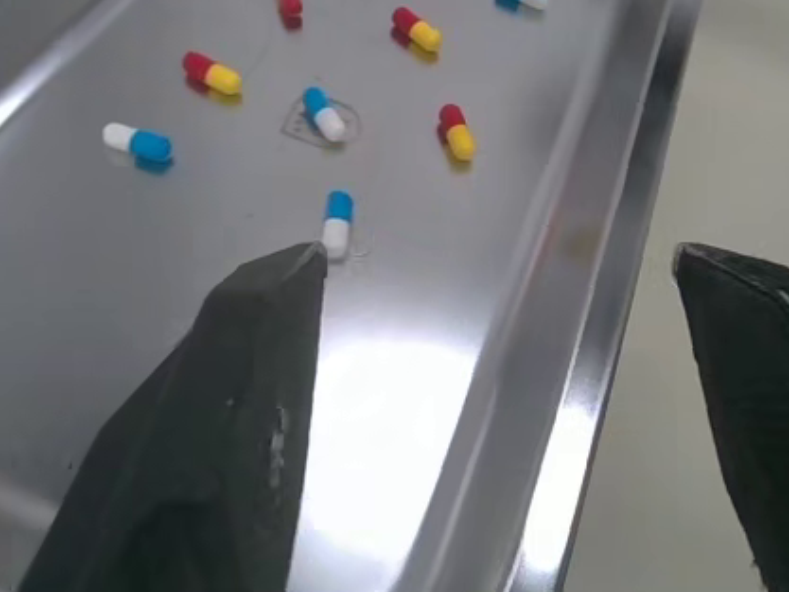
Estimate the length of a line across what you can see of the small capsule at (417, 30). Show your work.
Actual size ≈ 2.0 cm
Edges: (393, 13), (439, 46)
Size in pixels = sqrt((439 - 393)^2 + (46 - 13)^2) = 57 px
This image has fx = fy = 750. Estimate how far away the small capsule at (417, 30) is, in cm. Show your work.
Depth = focal length * actual size / size in pixels = 750 * 2.0 / 57 = 26.3 cm
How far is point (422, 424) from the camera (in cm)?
18.0
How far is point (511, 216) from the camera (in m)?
0.219
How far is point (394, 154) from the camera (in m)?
0.228
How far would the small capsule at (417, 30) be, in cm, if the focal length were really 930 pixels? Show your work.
Depth = focal length * actual size / size in pixels = 930 * 2.0 / 57 = 32.6 cm
